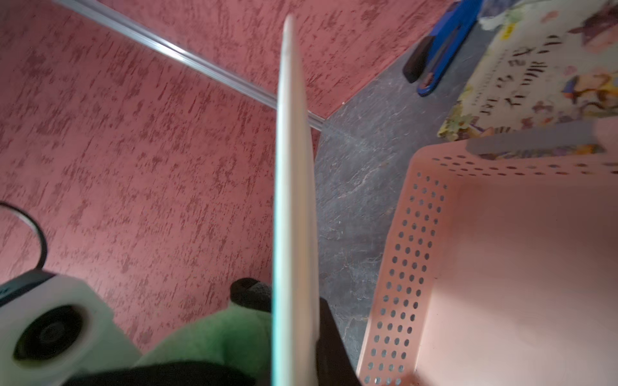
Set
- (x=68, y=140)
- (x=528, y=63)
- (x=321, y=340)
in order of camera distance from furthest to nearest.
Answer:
(x=68, y=140) > (x=528, y=63) > (x=321, y=340)

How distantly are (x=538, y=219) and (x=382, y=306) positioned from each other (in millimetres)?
174

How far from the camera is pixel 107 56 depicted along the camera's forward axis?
2.064ft

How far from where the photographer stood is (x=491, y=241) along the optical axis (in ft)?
0.765

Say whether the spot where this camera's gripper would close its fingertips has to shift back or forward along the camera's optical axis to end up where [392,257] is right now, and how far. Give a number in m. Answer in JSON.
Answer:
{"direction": "forward", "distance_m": 0.170}

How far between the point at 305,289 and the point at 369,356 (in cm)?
24.2

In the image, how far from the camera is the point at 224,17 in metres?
0.557

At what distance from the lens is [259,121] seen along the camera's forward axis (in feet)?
2.598

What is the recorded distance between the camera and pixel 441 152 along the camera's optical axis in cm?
24.1

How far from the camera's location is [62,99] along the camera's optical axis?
57.6cm

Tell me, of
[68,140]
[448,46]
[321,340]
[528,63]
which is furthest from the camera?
[68,140]

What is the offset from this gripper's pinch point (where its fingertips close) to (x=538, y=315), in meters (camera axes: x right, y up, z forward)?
(0.193, -0.049, 0.089)

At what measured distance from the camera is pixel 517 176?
0.217 metres

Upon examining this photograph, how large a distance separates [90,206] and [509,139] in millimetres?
840

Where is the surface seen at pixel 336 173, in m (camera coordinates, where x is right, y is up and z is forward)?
(0.089, 0.040, 0.619)

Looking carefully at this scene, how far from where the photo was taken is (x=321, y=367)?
63 millimetres

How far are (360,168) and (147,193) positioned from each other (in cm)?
60.0

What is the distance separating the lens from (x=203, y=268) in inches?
25.88

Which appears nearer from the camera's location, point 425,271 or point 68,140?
point 425,271

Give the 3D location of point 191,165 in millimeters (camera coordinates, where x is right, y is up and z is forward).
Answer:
(-359, 67, 682)

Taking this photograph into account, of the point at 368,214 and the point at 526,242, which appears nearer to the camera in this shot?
the point at 526,242

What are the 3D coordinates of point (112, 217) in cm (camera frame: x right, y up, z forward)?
(-52.2, -7.4, 58.6)

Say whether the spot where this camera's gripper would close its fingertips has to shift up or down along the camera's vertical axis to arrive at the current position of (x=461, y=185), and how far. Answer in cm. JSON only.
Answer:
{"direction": "up", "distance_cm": 5.5}

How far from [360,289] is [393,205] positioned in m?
0.158

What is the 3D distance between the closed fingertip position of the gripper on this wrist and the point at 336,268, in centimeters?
41.6

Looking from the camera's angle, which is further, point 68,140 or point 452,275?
point 68,140

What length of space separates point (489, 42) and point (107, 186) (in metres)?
0.874
